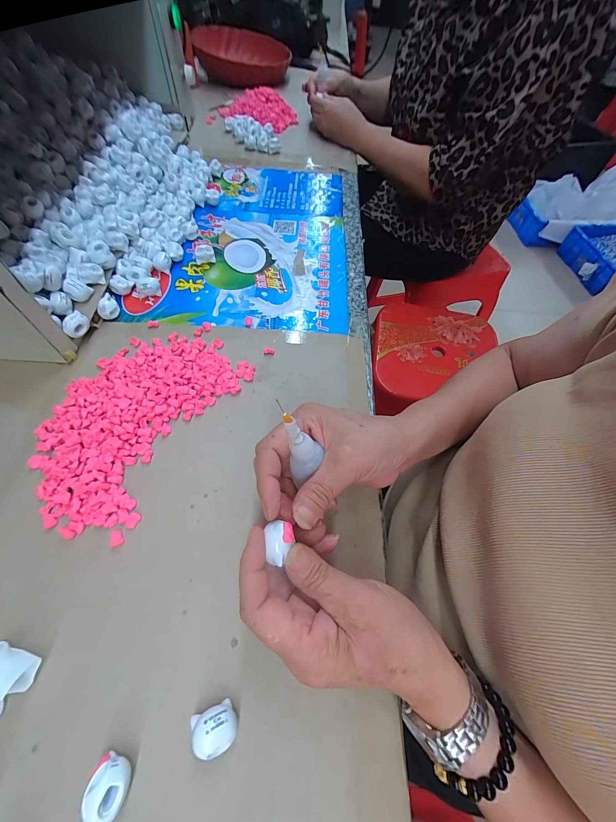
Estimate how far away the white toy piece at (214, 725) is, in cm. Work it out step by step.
Edges: (213, 705), (213, 759)
Physical span ≈ 3.2 cm
Span in the image = 759 − 705 = 54 px
Focal length ≈ 310 px
Distance from the camera = focal length × physical span ÷ span in the image = 310 × 3.2 ÷ 54 = 18.4 cm
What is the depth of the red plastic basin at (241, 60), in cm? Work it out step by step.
Edges: (191, 45), (290, 63)
Physical span ≈ 25.1 cm
Span in the image = √((290 − 191)² + (63 − 45)²) = 101 px
Distance from the camera = focal length × physical span ÷ span in the image = 310 × 25.1 ÷ 101 = 77.0 cm
